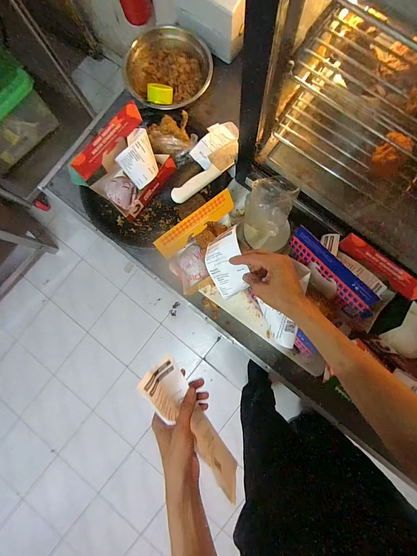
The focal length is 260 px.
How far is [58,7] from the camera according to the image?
1.309m

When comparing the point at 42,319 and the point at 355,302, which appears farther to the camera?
the point at 42,319

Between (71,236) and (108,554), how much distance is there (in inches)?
69.07

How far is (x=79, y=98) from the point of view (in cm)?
120.1

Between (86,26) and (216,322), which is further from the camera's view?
(86,26)

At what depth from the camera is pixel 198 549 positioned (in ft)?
1.108

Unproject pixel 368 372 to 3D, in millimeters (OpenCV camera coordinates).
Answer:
(208, 123, 340)

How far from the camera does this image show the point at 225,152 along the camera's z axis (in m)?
0.624

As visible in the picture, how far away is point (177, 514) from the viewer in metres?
0.347

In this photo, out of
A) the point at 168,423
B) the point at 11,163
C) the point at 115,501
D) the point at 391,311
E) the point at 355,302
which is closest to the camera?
the point at 168,423

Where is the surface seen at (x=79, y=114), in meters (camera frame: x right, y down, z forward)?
(-0.650, -0.823, 1.318)

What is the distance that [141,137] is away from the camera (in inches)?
21.47

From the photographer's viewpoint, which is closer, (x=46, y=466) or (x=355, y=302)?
(x=355, y=302)

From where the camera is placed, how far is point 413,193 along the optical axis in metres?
0.475

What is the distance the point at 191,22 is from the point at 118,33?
2.964 ft

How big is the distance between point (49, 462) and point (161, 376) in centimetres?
158.3

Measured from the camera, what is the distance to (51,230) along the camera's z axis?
1.440 metres

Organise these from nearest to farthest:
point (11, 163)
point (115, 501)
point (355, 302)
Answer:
1. point (355, 302)
2. point (11, 163)
3. point (115, 501)

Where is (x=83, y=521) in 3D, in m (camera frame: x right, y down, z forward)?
(-0.673, 1.317, 1.410)

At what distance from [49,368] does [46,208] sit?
87.5cm

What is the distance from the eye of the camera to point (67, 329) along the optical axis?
1.451 metres

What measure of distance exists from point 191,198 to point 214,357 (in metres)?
0.975

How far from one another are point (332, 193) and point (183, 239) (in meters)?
0.312
